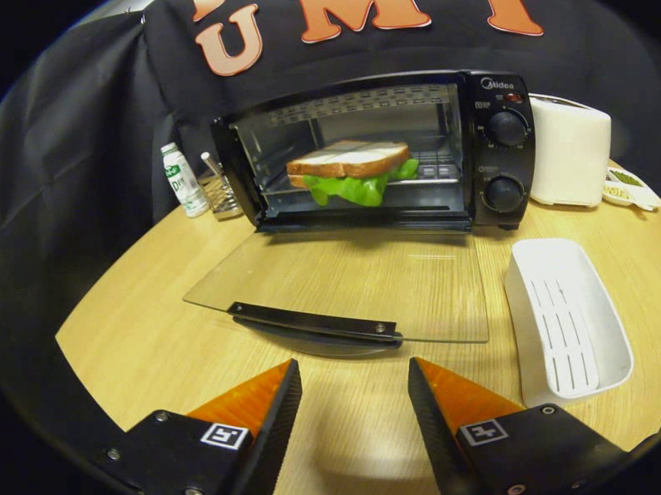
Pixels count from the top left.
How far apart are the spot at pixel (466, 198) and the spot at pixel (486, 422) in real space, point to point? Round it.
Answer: 10 inches
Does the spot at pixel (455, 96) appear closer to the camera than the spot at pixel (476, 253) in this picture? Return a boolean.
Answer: True
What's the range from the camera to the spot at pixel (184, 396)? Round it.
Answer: 8 inches
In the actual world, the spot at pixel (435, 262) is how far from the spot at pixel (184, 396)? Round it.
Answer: 12 inches
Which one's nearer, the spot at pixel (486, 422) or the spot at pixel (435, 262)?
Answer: The spot at pixel (486, 422)
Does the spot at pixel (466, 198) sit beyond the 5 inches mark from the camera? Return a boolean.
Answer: True
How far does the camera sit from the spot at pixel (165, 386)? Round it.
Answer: 8 inches
